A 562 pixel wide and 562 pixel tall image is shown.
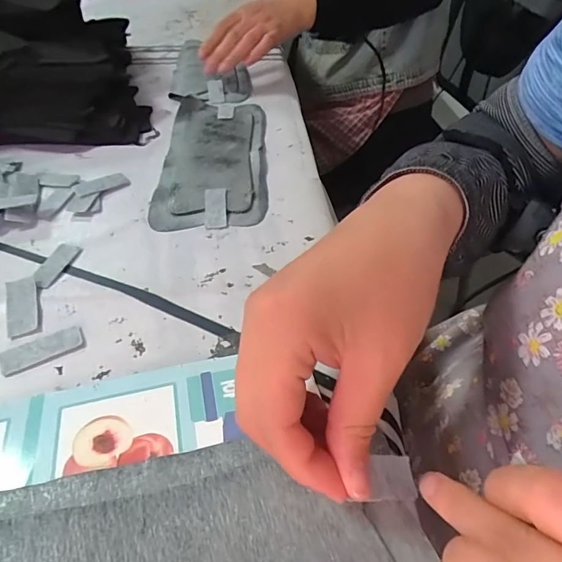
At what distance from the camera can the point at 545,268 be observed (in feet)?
0.69

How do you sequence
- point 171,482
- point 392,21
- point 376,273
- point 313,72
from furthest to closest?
point 313,72 → point 392,21 → point 171,482 → point 376,273

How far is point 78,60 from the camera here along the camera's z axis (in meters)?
0.48

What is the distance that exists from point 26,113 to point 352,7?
0.46 m

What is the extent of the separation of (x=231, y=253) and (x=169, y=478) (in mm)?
171

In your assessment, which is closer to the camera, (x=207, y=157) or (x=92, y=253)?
(x=92, y=253)

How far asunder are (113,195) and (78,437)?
23.6cm

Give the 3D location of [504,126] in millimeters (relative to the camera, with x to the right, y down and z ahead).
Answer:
(161, -112, 314)

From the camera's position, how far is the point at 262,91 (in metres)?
0.58

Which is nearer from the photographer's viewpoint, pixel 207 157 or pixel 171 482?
pixel 171 482

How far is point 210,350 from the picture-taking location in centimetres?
26.9

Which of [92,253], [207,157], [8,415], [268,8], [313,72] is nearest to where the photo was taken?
[8,415]

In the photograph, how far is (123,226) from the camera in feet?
1.18

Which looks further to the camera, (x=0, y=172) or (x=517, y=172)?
(x=0, y=172)

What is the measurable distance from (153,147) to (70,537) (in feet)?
1.25

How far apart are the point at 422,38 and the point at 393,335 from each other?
81.9 centimetres

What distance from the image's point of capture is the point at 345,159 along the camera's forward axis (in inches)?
37.40

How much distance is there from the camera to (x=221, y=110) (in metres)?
0.51

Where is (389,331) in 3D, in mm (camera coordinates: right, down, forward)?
(42, 20, 170)

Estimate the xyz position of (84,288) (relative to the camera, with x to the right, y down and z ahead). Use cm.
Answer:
(-13.9, 0.5, 30.8)

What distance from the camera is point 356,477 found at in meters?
0.17

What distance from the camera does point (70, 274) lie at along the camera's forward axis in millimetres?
320

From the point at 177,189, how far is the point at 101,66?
20.0 centimetres
